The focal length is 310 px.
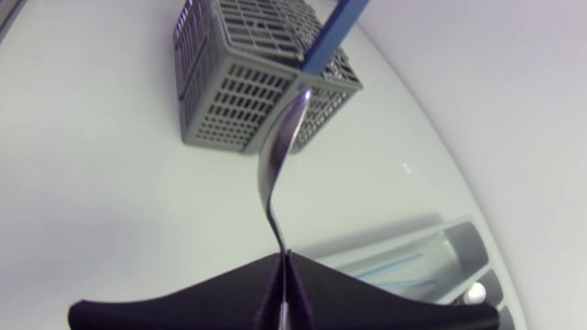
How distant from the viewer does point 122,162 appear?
238mm

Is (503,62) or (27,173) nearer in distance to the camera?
(27,173)

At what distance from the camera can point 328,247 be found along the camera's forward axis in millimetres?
310

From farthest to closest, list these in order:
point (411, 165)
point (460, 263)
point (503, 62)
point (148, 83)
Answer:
point (503, 62) > point (411, 165) > point (460, 263) > point (148, 83)

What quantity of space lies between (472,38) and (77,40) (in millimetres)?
826

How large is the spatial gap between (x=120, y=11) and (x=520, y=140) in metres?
0.814

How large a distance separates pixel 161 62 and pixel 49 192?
21.5cm

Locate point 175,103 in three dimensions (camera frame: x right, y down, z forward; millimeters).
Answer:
(-128, -68, 311)

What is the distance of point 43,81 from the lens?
228 mm

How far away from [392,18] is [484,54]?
12.87 inches

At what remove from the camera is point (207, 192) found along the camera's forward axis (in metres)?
0.271

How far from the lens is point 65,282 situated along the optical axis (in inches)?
6.20

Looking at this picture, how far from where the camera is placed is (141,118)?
0.275 meters

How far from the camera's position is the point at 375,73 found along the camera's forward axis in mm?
715

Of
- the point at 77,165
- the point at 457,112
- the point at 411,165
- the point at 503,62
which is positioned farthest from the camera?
the point at 457,112

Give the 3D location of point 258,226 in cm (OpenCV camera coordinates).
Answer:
(-3.2, 5.7, 27.9)

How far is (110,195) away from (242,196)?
12.4 centimetres

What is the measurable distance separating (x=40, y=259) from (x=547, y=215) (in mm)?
819

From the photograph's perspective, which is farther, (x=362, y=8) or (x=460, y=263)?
(x=460, y=263)

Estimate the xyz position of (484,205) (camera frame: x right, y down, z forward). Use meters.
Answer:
(0.461, 0.094, 0.630)

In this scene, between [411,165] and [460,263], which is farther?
[411,165]

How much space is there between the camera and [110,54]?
11.73 inches

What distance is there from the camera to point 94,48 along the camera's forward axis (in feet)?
0.948
